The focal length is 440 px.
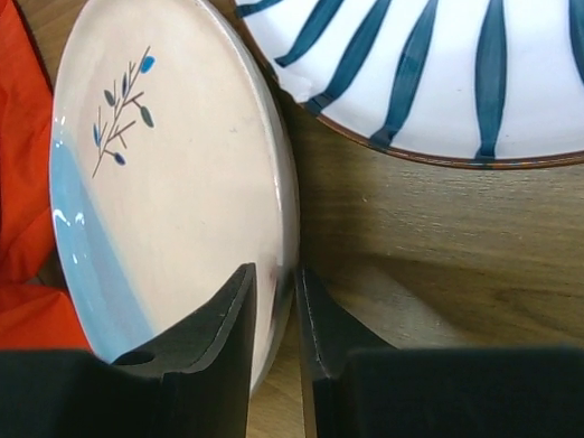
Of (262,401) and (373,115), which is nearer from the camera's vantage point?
(373,115)

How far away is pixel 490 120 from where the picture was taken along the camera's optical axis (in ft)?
0.382

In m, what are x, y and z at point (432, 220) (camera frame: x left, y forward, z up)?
(-0.045, 0.142, 0.000)

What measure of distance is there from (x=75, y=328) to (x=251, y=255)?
0.179 metres

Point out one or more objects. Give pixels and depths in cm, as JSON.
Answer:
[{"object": "pink-and-blue plate", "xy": [178, 169], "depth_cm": 20.8}]

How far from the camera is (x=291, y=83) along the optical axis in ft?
0.488

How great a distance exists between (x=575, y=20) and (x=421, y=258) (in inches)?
3.07

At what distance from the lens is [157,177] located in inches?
8.67

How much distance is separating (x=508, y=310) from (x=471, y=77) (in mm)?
69

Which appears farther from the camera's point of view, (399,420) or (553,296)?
(553,296)

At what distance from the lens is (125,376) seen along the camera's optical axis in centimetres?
4.1

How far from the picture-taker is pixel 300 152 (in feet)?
0.568

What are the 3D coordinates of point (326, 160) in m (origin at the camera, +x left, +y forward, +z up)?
(-0.013, 0.166, 0.022)

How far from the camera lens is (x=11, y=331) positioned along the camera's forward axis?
0.908 ft

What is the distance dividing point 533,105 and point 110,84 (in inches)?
8.16

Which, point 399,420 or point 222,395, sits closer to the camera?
point 399,420

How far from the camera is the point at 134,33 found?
213 mm

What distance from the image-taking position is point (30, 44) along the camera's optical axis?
32.4cm
